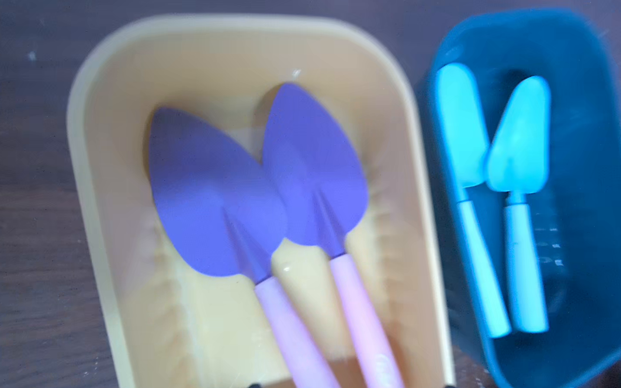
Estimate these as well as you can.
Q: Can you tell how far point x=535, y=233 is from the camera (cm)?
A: ~25.9 cm
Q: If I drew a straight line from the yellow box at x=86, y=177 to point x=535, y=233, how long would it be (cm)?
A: ~34.0 cm
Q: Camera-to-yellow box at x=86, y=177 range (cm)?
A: ~13.5 cm
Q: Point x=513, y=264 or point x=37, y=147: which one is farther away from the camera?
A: Point x=513, y=264
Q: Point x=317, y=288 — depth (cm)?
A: ~21.6 cm
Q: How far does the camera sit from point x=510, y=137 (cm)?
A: ~23.4 cm
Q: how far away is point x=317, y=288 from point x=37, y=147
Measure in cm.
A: ~19.0 cm
